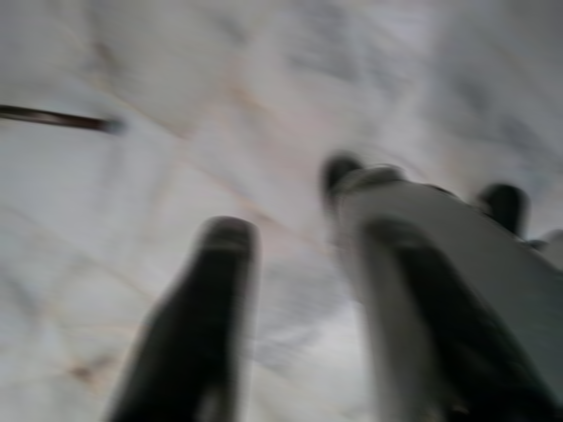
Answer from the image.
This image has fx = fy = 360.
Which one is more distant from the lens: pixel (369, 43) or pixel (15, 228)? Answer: pixel (15, 228)
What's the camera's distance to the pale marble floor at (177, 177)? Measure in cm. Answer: 63.9 centimetres
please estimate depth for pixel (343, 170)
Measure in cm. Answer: 58.6 centimetres
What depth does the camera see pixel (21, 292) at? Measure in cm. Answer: 71.9 centimetres
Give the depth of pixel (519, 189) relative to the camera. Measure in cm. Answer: 58.7 centimetres
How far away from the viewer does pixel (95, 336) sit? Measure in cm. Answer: 71.0 centimetres
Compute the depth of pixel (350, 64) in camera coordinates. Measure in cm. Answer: 58.1 centimetres
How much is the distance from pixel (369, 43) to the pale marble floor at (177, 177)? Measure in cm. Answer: 39.7 centimetres
